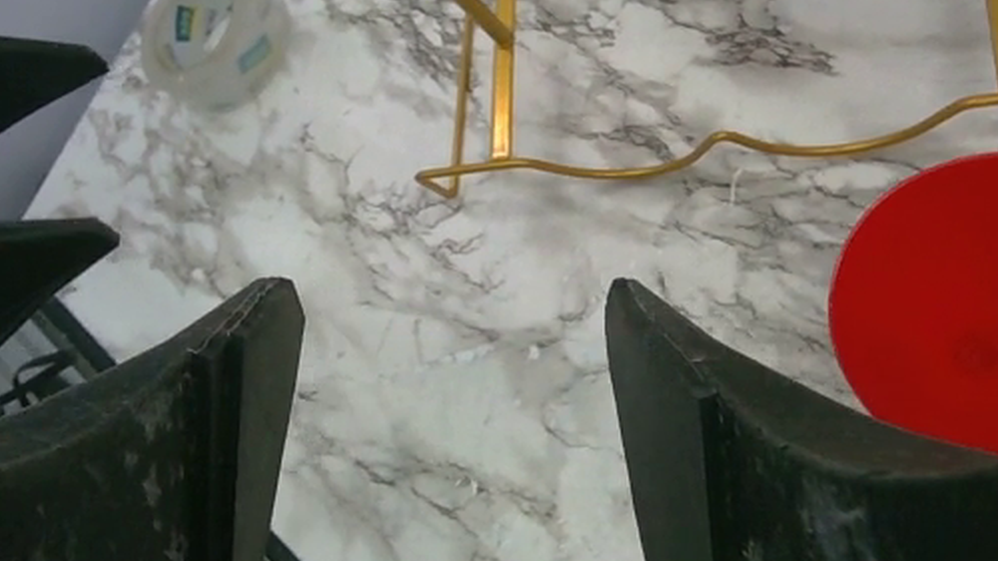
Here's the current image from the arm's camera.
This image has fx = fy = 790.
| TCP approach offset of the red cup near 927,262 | 0.055 metres |
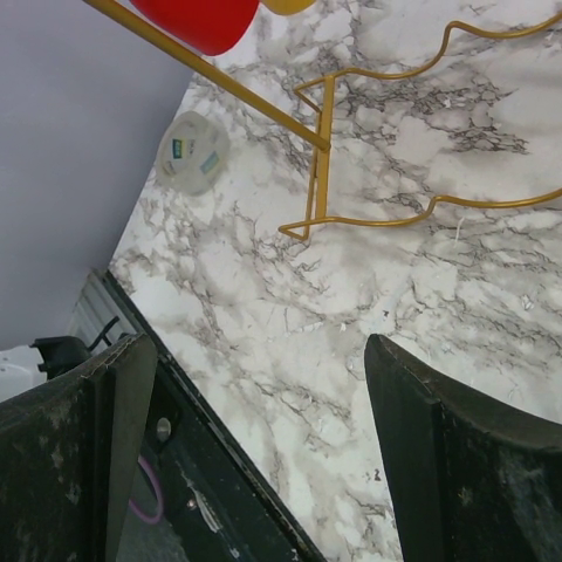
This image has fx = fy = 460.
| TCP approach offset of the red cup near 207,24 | 0.272 metres |
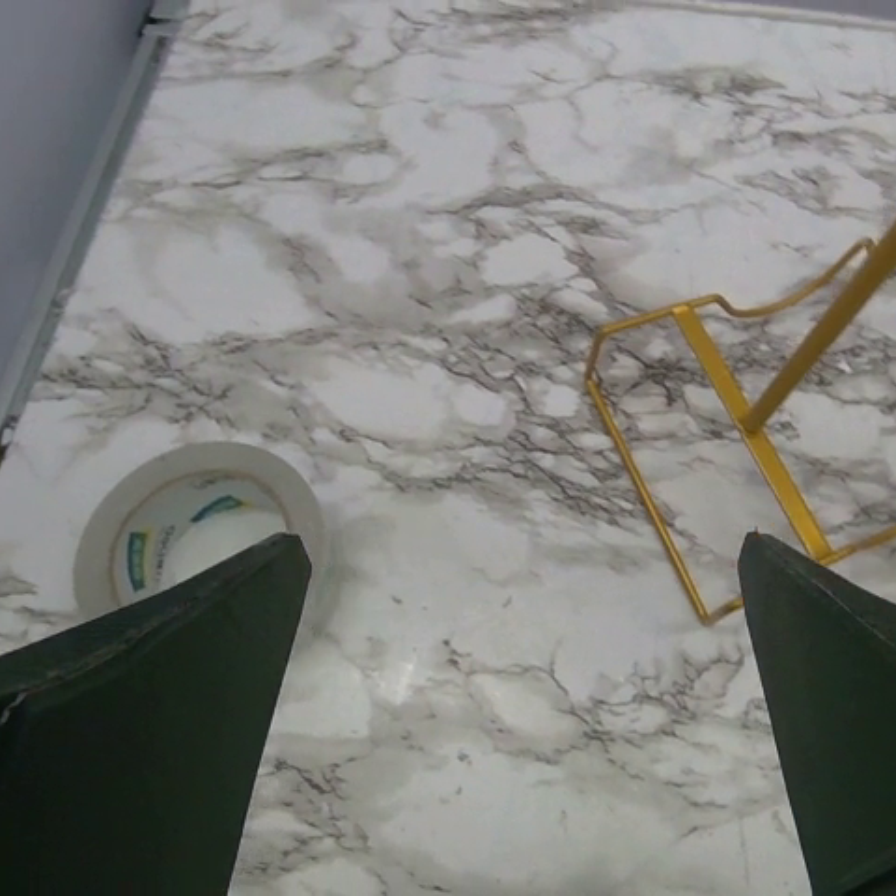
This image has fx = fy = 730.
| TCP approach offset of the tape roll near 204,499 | 0.134 metres |
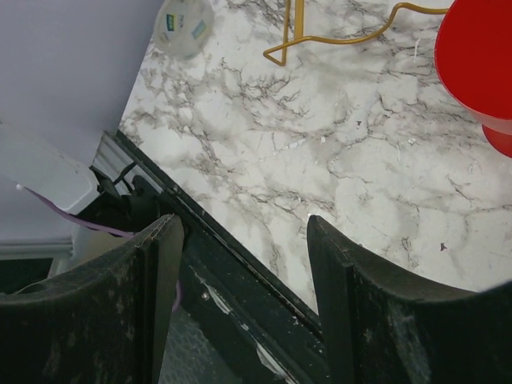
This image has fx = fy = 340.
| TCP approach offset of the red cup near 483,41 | 0.098 metres |
